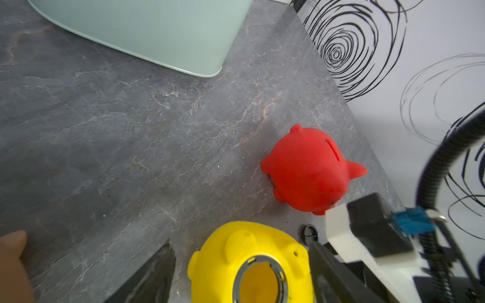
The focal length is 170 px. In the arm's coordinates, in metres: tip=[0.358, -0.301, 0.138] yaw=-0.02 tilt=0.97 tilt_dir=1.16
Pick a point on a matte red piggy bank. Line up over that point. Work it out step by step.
Matte red piggy bank: at (310, 172)
Going straight down, the gripper lands at: (187, 239)
Gap right in the image ≈ 0.122 m
Gap up in the image ≈ 0.071 m
Image right, in the arm's axes = (cos(yaw), sin(yaw)) = (cos(-0.02), sin(-0.02)) = (1.000, -0.020)
Image up, in the arm's axes = (-sin(yaw), cos(yaw)) = (0.020, 1.000)
Move = gap right × image right + gap up × image up = 0.122 × (1.000, -0.020) + 0.071 × (0.020, 1.000) = (0.123, 0.069) m
Goal = tip + move = (0.358, -0.301) + (0.123, 0.069) = (0.481, -0.232) m
Distance to move = √(0.123² + 0.069²) = 0.141 m
Lined up before the move (within 0.02 m)? 0.141 ≥ 0.02, so no
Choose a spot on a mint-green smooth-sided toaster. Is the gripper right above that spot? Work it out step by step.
Mint-green smooth-sided toaster: at (180, 34)
Going straight down, the gripper lands at: (187, 239)
Gap right in the image ≈ -0.050 m
Gap up in the image ≈ 0.209 m
Image right, in the arm's axes = (cos(yaw), sin(yaw)) = (cos(-0.02), sin(-0.02)) = (1.000, -0.020)
Image up, in the arm's axes = (-sin(yaw), cos(yaw)) = (0.020, 1.000)
Move = gap right × image right + gap up × image up = -0.050 × (1.000, -0.020) + 0.209 × (0.020, 1.000) = (-0.046, 0.210) m
Goal = tip + move = (0.358, -0.301) + (-0.046, 0.210) = (0.312, -0.091) m
Distance to move = √((-0.046)² + 0.210²) = 0.215 m
Lined up (within 0.02 m)? 0.215 ≥ 0.02, so no
